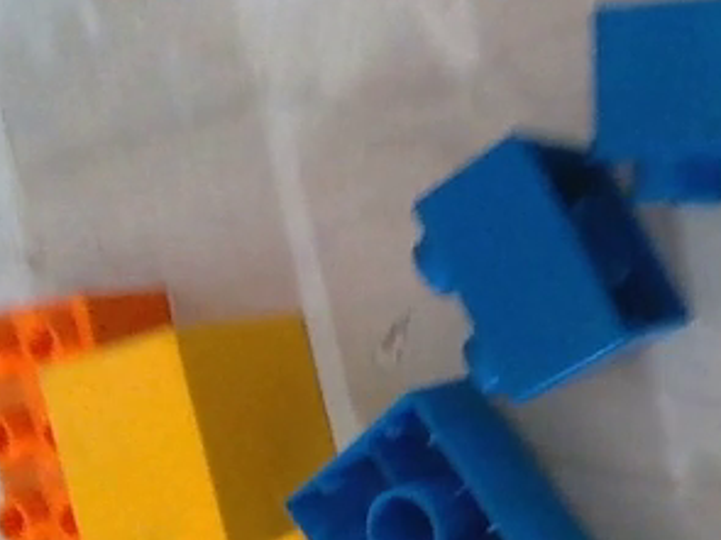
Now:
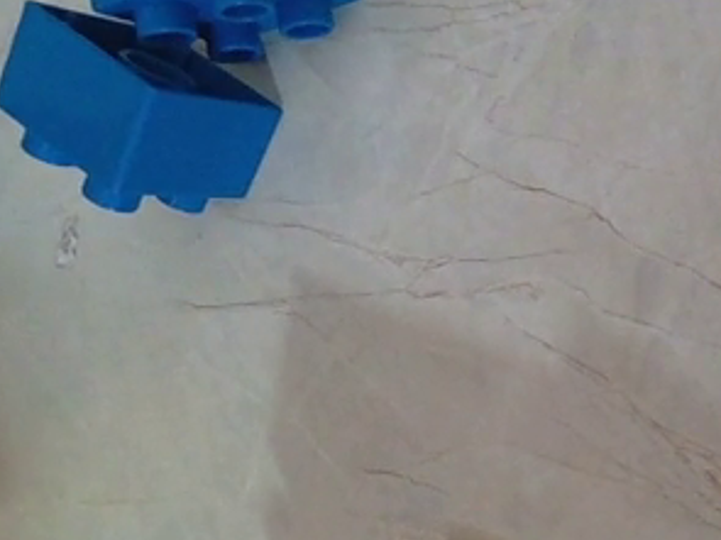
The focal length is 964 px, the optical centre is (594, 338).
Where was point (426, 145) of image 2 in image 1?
out of view
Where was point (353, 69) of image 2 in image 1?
out of view
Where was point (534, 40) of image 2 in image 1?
out of view
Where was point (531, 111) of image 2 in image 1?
out of view
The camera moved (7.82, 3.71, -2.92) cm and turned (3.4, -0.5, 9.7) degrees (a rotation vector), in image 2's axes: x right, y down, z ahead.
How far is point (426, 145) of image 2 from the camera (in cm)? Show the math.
In image 1: out of view, so can't triangulate
Depth by eye ≈ 16.9 cm
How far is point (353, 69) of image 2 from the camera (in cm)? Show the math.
In image 1: out of view, so can't triangulate
Depth by eye ≈ 17.2 cm
